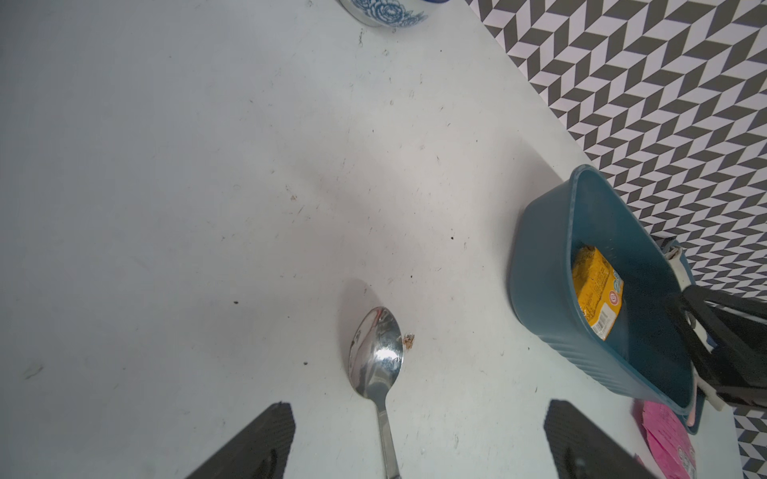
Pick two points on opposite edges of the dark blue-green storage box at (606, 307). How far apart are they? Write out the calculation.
True span ≈ 24.6 cm
Endpoints: (528, 205), (688, 412)
Span in the image = √((688 − 528)² + (412 − 205)²) = 262 px
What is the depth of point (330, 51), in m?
0.210
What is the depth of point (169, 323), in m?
0.123
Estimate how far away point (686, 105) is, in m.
0.372
